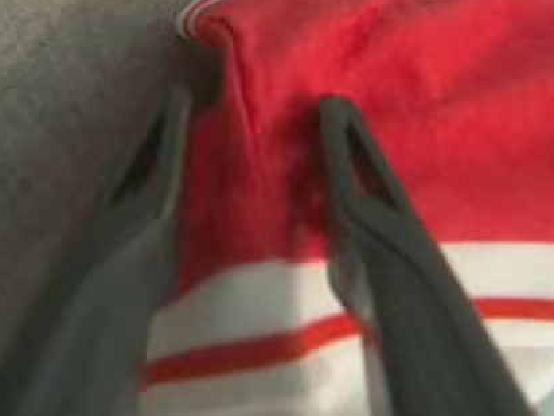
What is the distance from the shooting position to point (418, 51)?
123 mm

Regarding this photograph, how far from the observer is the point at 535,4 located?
0.434ft

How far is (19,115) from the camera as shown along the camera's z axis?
100 mm

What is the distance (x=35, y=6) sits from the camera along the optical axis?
0.317 ft

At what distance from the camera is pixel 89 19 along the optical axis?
107 millimetres

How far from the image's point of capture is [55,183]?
0.365 feet

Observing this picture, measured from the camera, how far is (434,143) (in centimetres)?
12.4
